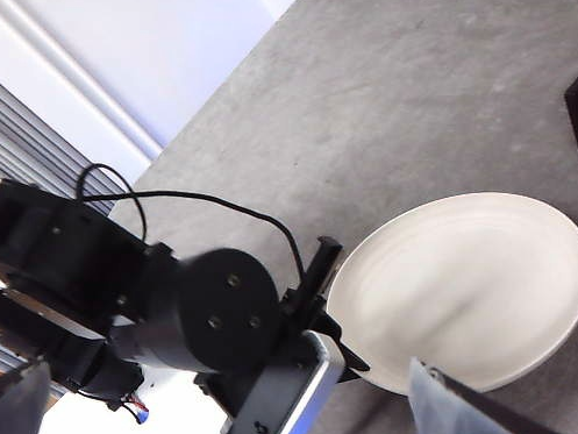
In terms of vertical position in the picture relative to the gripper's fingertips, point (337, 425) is further down.
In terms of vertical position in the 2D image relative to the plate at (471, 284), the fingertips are further down.
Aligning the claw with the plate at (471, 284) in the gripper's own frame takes 0.195m to the right and 0.099m down.
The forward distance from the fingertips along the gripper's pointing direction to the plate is 0.294m.
